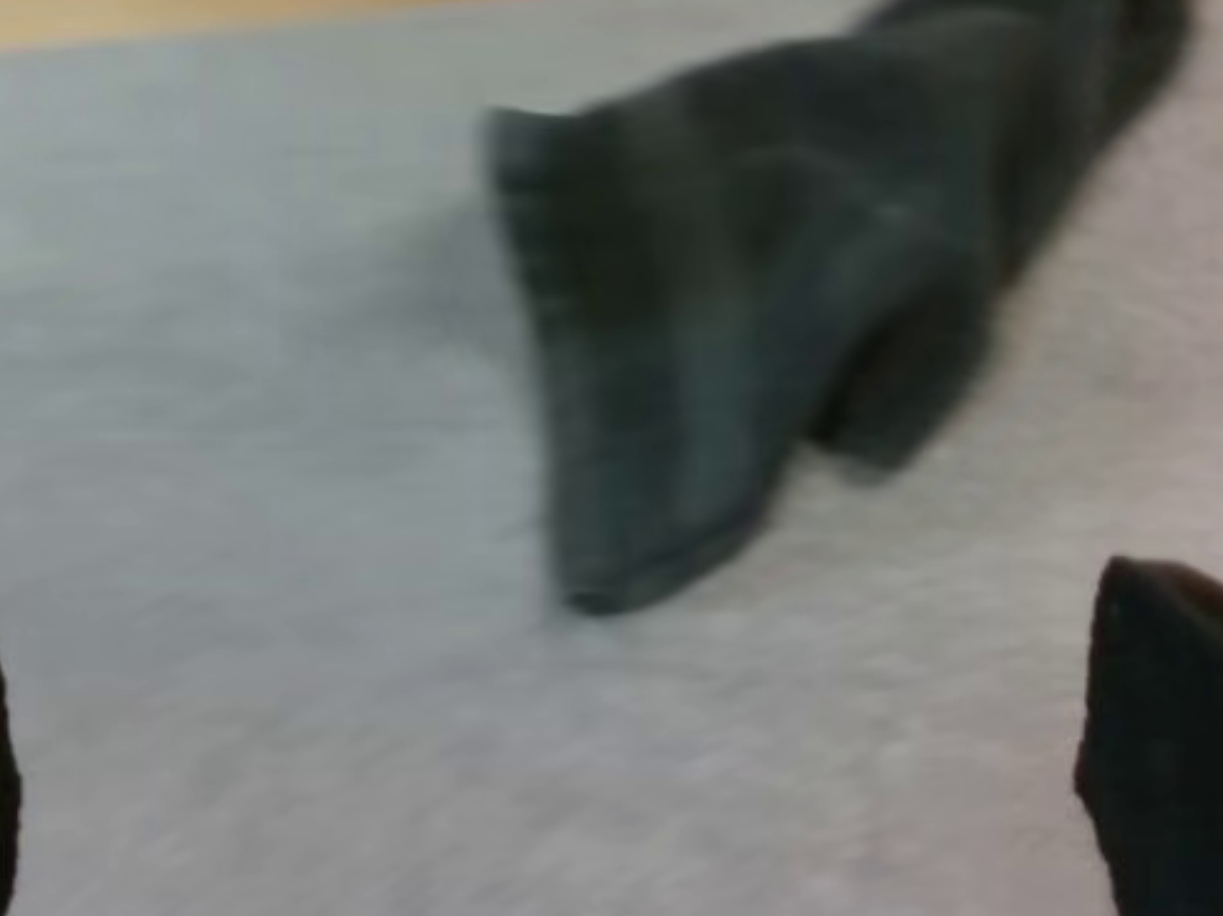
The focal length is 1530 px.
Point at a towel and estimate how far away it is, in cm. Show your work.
Pixel: (819, 270)
Edge pixels: (538, 375), (1171, 79)
Apparent size = √((1171 - 538)² + (375 - 79)²) = 699 px
Real size ≈ 20.9 cm
Distance from the camera = focal length × real size / apparent size = 1530 × 20.9 / 699 = 45.7 cm
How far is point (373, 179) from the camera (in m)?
0.563
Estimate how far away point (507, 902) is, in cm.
39.6
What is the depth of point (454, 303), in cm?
51.5
